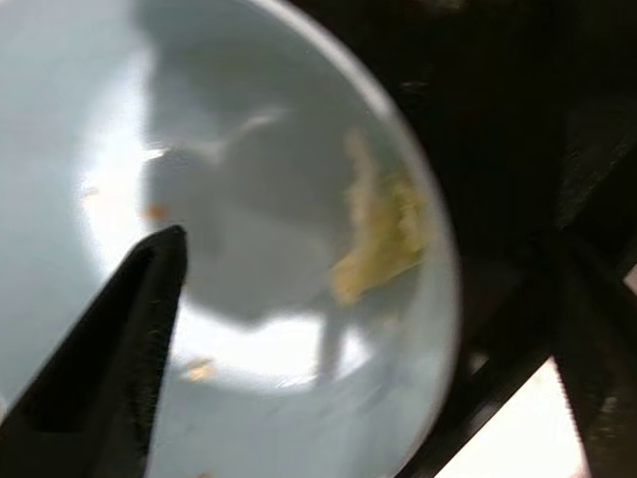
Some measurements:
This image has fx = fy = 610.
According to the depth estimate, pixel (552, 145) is 14 cm from the camera.
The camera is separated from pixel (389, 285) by 14 cm.
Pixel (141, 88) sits 15 cm from the camera.
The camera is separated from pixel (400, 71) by 15 cm.
